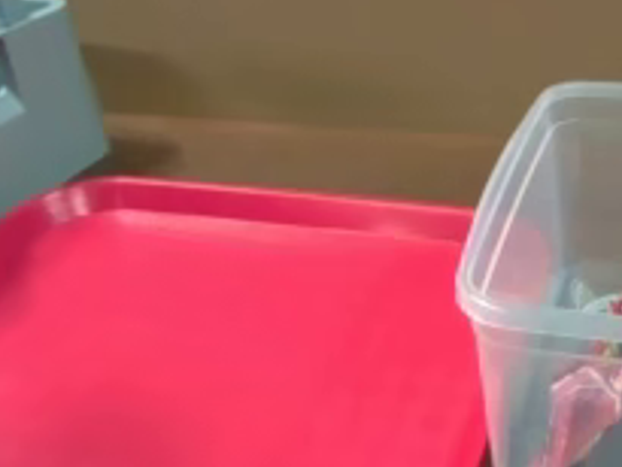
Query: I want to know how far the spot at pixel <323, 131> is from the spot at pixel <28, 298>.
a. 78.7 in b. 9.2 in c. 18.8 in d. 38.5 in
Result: b.
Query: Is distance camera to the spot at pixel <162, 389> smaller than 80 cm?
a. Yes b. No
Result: a.
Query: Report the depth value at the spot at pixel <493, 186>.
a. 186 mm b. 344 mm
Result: b.
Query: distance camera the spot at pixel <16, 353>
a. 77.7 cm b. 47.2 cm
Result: b.
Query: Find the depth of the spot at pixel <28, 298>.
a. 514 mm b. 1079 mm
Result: a.
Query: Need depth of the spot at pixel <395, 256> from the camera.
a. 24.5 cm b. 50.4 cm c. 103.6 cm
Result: b.
